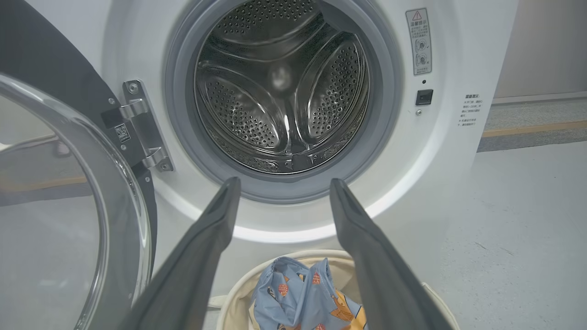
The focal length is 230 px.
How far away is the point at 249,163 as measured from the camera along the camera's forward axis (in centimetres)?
39.5

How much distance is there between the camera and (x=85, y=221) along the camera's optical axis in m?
0.227

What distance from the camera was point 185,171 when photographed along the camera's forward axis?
0.367 meters

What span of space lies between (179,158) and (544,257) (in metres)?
0.947

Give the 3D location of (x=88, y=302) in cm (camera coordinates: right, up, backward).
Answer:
(-21.7, -14.9, -23.0)

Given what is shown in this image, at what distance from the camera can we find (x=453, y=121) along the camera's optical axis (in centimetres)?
32.2

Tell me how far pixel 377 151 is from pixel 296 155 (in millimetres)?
130

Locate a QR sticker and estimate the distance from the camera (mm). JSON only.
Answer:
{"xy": [121, 133], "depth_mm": 275}

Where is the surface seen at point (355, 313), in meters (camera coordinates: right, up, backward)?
(0.100, -0.243, -0.360)

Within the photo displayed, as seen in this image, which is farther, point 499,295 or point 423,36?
point 499,295

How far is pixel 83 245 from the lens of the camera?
0.227 metres

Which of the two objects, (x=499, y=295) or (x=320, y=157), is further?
(x=499, y=295)

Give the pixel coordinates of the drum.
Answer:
(285, 91)

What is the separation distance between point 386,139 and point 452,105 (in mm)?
99

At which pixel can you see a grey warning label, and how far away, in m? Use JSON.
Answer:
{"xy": [418, 41], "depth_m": 0.284}

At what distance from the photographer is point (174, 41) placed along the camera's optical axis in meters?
0.271

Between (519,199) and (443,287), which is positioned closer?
(443,287)

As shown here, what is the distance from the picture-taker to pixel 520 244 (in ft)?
2.092

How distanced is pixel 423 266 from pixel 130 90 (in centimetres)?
62.9

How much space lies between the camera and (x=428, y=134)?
1.144 ft
